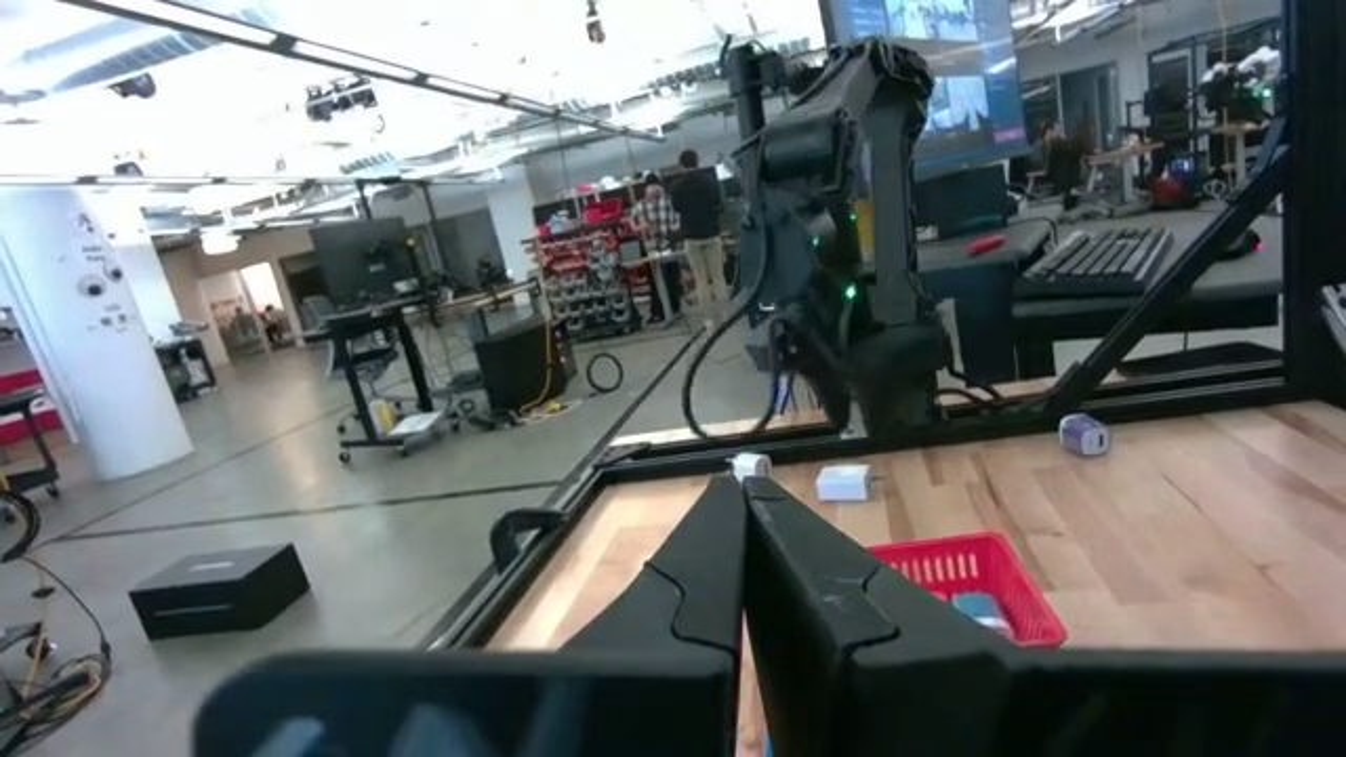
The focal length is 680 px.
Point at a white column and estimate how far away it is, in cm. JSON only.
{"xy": [64, 270], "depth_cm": 427.7}
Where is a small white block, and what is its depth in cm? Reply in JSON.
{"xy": [844, 480], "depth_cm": 64.4}
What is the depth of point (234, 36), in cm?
324.3
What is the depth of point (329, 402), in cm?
531.5
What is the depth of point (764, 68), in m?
1.16
